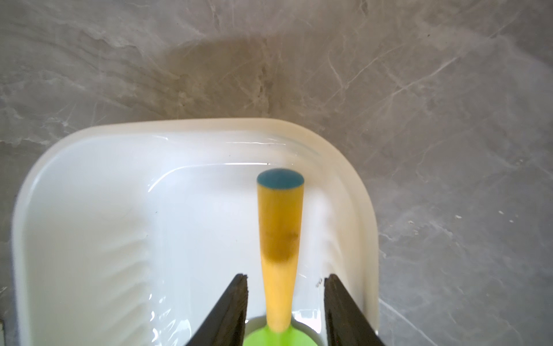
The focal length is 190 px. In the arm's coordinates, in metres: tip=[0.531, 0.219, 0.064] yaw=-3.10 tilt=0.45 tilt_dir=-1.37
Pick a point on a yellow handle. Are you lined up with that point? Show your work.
Yellow handle: at (280, 224)
Spot straight below the gripper: (285, 264)
Error right in the picture ≈ -0.002 m
Error up in the picture ≈ 0.025 m
Picture right, in the arm's axes = (cos(yaw), sin(yaw)) = (cos(-3.10), sin(-3.10)) = (-0.999, -0.042)
Picture up, in the arm's axes = (-sin(yaw), cos(yaw)) = (0.042, -0.999)
Move = error right × picture right + error up × picture up = -0.002 × (-0.999, -0.042) + 0.025 × (0.042, -0.999) = (0.003, -0.025) m
Target = tip + move = (0.531, 0.219) + (0.003, -0.025) = (0.534, 0.194) m
Distance to move = √(0.003² + (-0.025)²) = 0.025 m
Lined up (within 0.02 m)? 0.025 ≥ 0.02, so no
